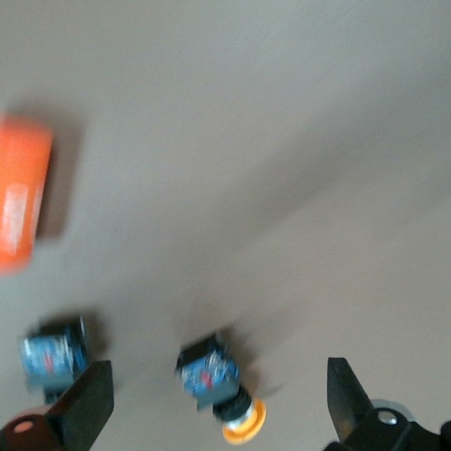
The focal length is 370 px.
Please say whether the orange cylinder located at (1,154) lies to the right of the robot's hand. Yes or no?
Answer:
No
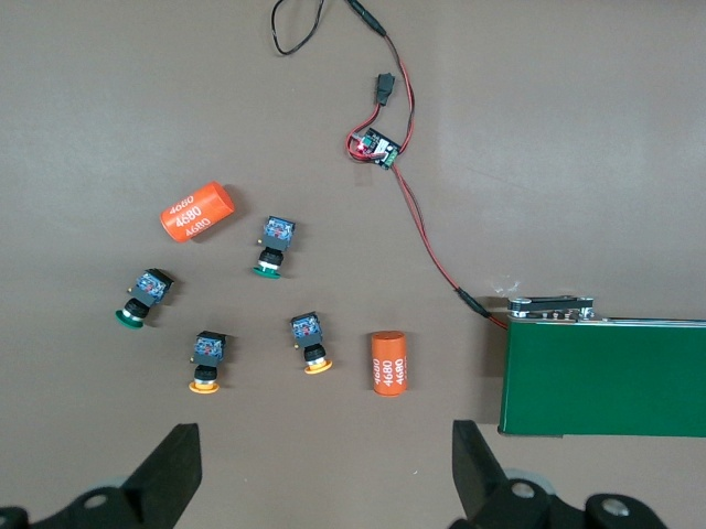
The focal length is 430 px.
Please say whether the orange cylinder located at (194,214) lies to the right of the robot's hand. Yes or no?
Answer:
No
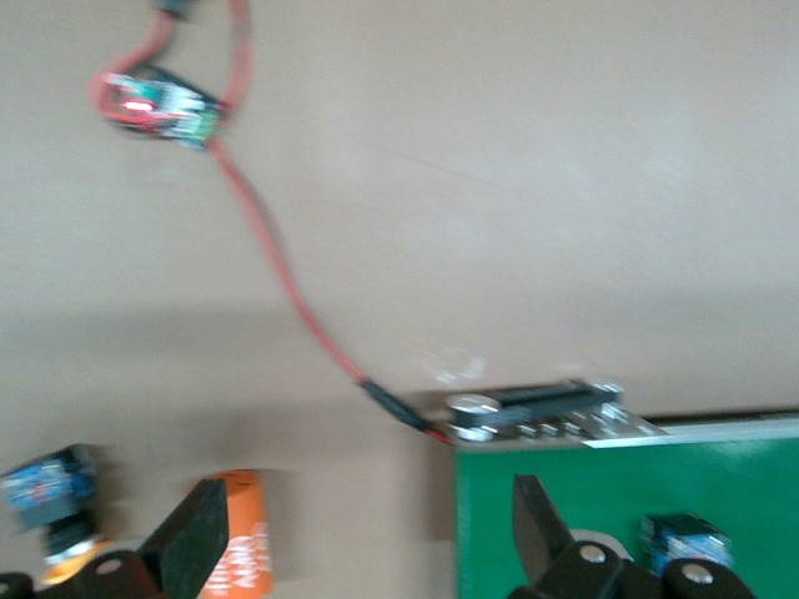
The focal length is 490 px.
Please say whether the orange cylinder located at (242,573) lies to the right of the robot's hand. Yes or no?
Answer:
No
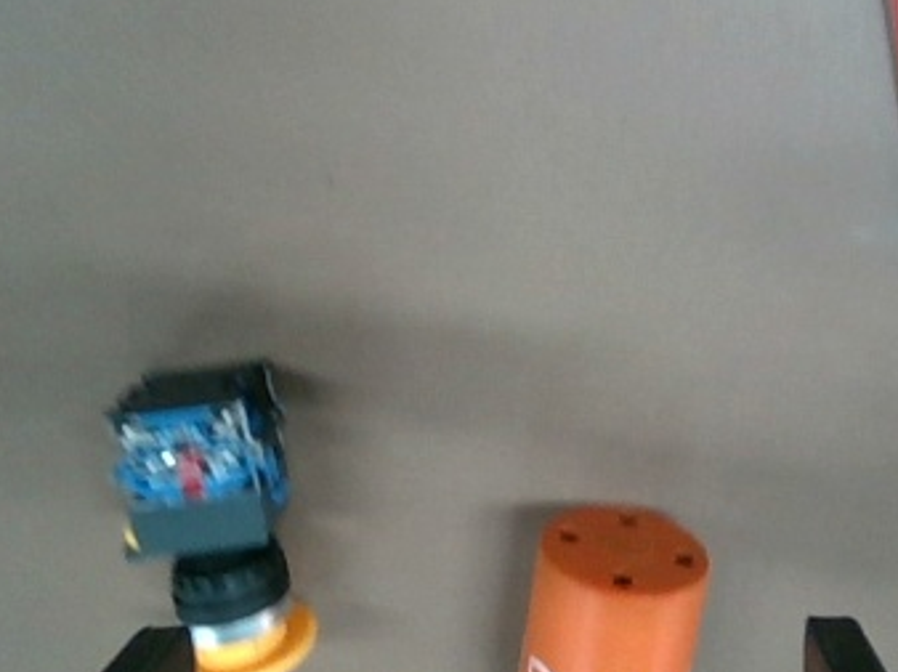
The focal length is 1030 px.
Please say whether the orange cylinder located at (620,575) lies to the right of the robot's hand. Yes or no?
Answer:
Yes
